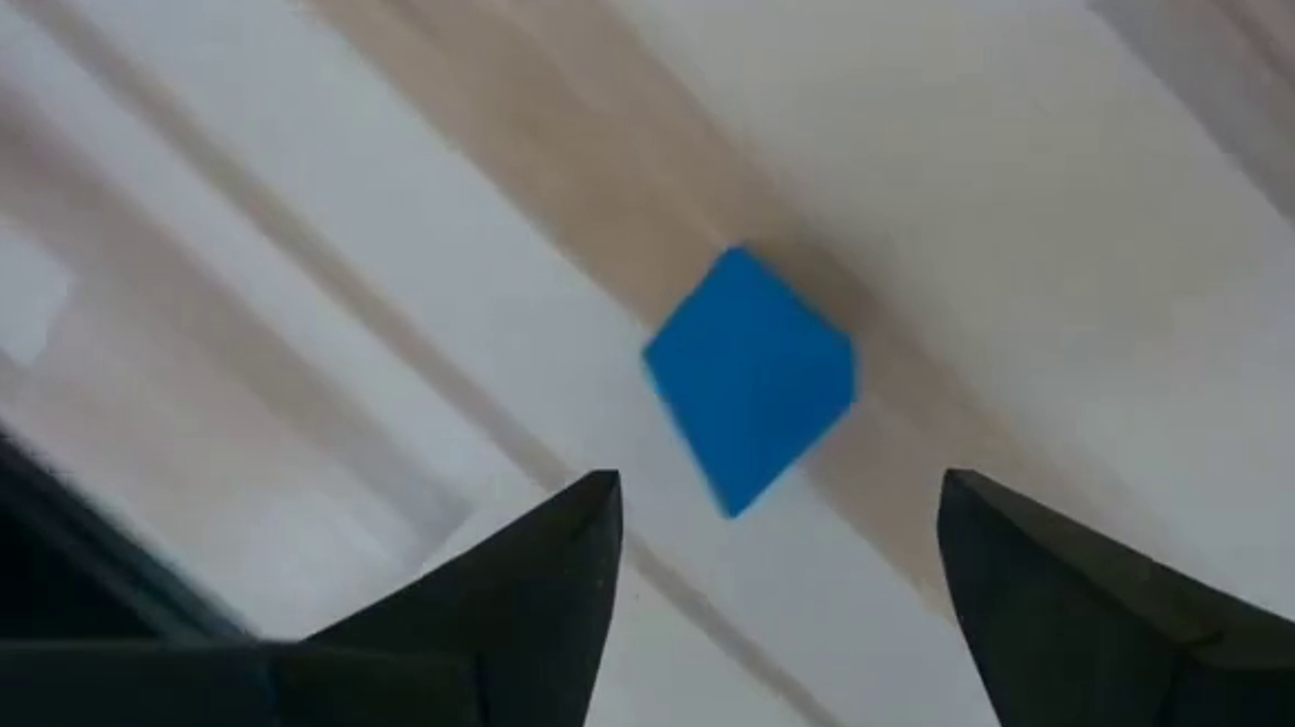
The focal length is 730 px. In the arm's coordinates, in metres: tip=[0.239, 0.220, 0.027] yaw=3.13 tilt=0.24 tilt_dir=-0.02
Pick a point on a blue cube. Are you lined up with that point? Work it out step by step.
Blue cube: at (715, 343)
Spot straight below the gripper: (807, 445)
Error right in the picture ≈ -0.018 m
Error up in the picture ≈ 0.017 m
Picture right, in the arm's axes = (cos(yaw), sin(yaw)) = (cos(3.13), sin(3.13)) = (-1.000, 0.012)
Picture up, in the arm's axes = (-sin(yaw), cos(yaw)) = (-0.012, -1.000)
Move = error right × picture right + error up × picture up = -0.018 × (-1.000, 0.012) + 0.017 × (-0.012, -1.000) = (0.018, -0.017) m
New position = tip + move = (0.239, 0.220) + (0.018, -0.017) = (0.257, 0.203) m
Distance to move = √(0.018² + (-0.017)²) = 0.025 m
Lined up (within 0.02 m)? 0.025 ≥ 0.02, so no
